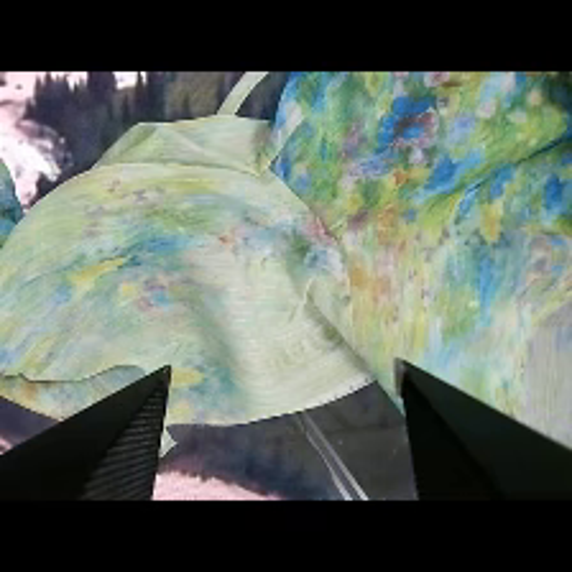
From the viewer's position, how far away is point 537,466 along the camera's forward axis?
79 mm

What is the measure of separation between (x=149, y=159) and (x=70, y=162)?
39 millimetres

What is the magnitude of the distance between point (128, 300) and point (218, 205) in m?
0.057

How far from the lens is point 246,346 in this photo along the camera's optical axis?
0.965 ft

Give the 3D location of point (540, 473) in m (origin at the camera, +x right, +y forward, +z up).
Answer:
(0.034, 0.077, -0.022)

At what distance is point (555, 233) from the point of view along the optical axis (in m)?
0.319

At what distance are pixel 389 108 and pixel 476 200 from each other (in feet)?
0.211

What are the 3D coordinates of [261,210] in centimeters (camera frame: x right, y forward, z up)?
(-0.2, 27.7, 3.9)

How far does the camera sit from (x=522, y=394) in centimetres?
32.5

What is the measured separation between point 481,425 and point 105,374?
21.3cm

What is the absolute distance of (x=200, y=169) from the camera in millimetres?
267

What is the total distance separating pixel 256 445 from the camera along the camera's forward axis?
312 millimetres

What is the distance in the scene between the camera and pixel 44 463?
0.082 meters

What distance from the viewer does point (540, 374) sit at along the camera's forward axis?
326 millimetres

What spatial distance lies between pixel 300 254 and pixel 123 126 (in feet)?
0.324

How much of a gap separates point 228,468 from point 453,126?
204mm

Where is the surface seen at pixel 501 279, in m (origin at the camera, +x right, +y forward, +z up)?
(0.121, 0.316, 0.008)

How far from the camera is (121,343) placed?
10.82 inches
